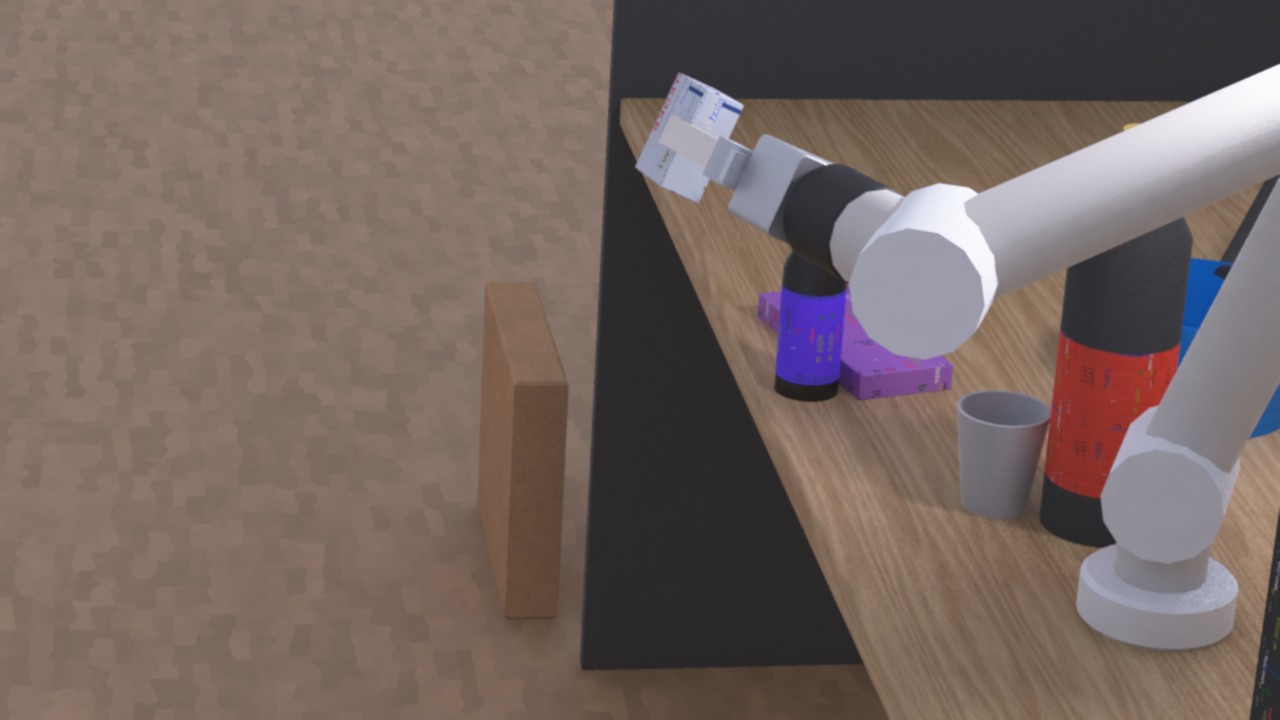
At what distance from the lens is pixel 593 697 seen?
3500mm

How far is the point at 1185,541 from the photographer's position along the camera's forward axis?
2160 mm

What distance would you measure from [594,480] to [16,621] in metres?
0.691

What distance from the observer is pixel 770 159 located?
207.1cm

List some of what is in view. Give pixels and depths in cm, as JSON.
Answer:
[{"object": "bottle", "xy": [1110, 369], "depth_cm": 228.7}, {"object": "cup", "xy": [999, 450], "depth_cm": 235.0}]

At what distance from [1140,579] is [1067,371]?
0.618 ft

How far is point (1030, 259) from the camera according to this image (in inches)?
76.56

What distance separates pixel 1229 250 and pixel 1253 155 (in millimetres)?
695

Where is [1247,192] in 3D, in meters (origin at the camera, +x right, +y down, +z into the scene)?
(0.601, -0.166, 3.127)

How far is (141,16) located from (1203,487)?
4012mm

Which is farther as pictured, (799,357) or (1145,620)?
(799,357)

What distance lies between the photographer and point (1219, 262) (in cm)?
265.2

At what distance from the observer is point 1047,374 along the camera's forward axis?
265.3cm

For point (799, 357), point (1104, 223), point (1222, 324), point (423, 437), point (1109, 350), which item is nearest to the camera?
point (1104, 223)

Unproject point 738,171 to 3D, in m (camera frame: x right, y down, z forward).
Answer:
(0.065, -0.125, 2.090)

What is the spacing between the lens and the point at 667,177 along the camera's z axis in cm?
218.4

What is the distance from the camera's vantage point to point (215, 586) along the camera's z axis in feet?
12.150

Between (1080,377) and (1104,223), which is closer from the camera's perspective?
(1104,223)
